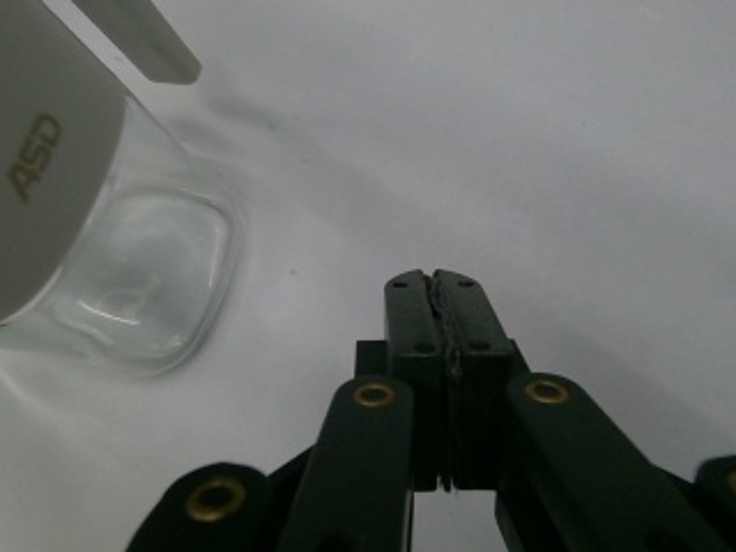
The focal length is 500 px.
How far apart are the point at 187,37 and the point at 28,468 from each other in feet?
0.624

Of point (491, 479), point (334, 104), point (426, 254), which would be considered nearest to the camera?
point (491, 479)

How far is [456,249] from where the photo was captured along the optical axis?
0.174 m

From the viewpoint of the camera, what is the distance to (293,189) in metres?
0.195

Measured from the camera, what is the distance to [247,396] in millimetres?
170

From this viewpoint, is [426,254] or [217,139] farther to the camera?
[217,139]

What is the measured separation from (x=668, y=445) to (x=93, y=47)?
291mm

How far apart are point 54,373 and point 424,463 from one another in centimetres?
16.7

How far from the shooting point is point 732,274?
0.507ft

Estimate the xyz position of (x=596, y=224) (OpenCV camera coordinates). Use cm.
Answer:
(7.8, -1.8, 16.8)

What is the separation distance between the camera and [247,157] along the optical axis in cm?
20.5

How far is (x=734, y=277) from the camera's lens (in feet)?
0.506

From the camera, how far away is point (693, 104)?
17.7 cm

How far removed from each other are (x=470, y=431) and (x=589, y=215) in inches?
4.71

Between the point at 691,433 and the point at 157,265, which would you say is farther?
the point at 157,265

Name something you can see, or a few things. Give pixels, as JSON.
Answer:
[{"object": "pale collar", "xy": [8, 173]}]

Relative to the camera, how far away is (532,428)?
6.2 centimetres

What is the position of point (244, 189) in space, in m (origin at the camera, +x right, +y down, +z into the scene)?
(-0.048, -0.034, 0.199)
